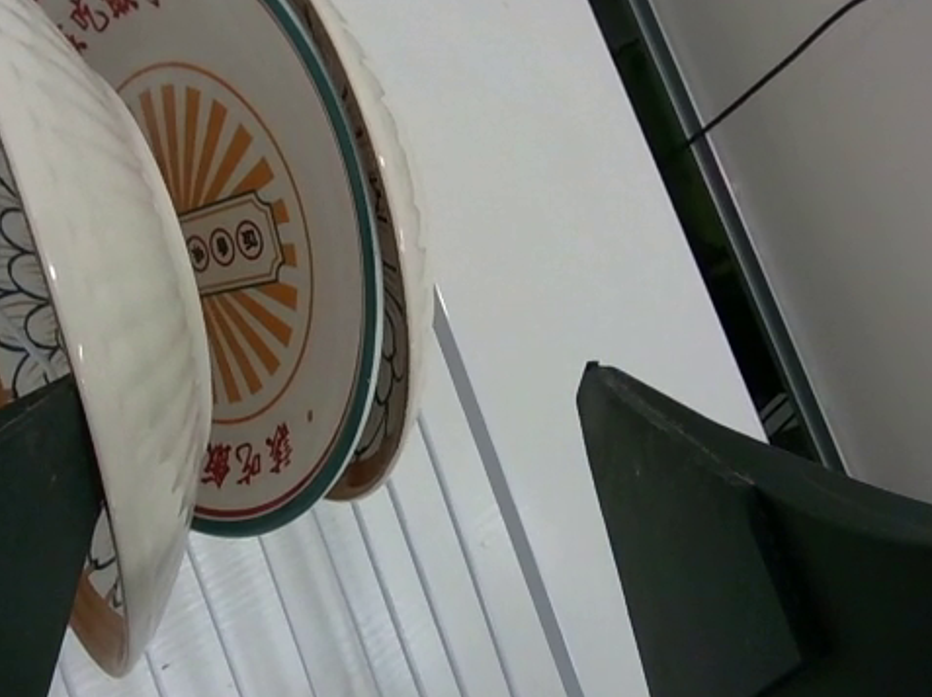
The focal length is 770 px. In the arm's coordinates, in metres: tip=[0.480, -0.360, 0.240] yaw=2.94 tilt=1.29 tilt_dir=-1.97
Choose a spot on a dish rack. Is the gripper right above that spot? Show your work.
Dish rack: at (337, 649)
Where the gripper would land: (70, 485)
Gap right in the picture ≈ 0.134 m
Gap up in the picture ≈ -0.070 m
Picture right, in the arm's axes = (cos(yaw), sin(yaw)) = (cos(2.94), sin(2.94)) = (-0.980, 0.200)
Picture up, in the arm's axes = (-sin(yaw), cos(yaw)) = (-0.200, -0.980)
Move = gap right × picture right + gap up × picture up = 0.134 × (-0.980, 0.200) + (-0.070) × (-0.200, -0.980) = (-0.117, 0.095) m
New position = tip + move = (0.480, -0.360) + (-0.117, 0.095) = (0.363, -0.265) m
Length of the move = √((-0.117)² + 0.095²) = 0.151 m
Lined up (within 0.02 m)? 0.151 ≥ 0.02, so no
